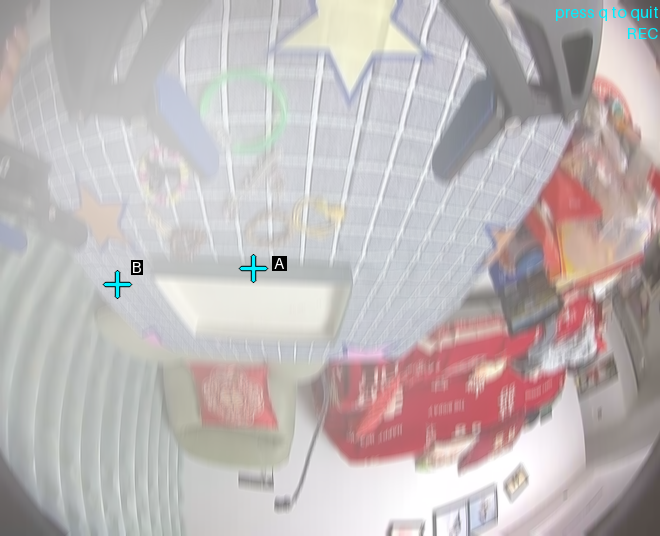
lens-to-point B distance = 14.7 in.
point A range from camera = 12.7 in.
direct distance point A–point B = 12.7 in.
